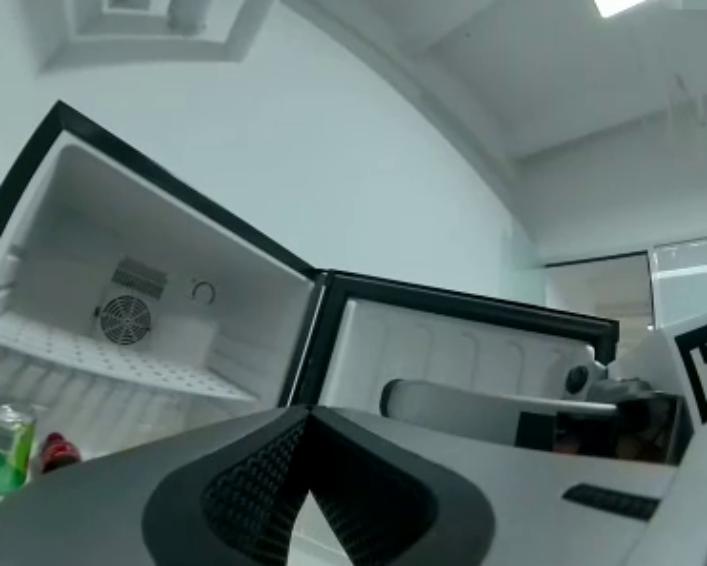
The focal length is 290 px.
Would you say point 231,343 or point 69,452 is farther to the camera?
point 231,343

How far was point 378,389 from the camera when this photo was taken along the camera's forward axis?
0.367 meters

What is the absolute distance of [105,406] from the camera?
1.140ft

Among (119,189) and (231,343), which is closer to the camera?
(119,189)

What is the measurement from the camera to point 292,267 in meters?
0.399

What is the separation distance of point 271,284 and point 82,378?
1.135ft

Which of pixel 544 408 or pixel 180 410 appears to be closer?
pixel 544 408

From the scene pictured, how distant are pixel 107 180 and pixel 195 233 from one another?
0.121 metres

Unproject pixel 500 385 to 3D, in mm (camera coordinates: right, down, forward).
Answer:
(181, 126, 334)

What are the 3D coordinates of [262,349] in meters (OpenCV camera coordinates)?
(-0.144, 0.109, 0.440)

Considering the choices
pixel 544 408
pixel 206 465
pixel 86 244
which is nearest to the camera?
pixel 206 465

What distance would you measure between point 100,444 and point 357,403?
0.429 meters

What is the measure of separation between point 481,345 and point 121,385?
548 mm

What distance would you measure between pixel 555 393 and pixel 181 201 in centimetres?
48.1

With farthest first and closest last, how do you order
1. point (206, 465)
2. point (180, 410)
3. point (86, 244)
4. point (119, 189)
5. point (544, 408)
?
point (180, 410) → point (86, 244) → point (119, 189) → point (544, 408) → point (206, 465)

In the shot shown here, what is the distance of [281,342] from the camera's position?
42.4 centimetres

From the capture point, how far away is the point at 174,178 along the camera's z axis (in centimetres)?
25.2

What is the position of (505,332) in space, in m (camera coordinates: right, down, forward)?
(0.190, 0.062, 0.345)

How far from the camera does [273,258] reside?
14.57 inches

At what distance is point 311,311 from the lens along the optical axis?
416 mm

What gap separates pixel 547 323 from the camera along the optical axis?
1.066 feet

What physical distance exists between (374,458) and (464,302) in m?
0.314

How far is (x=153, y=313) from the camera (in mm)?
412
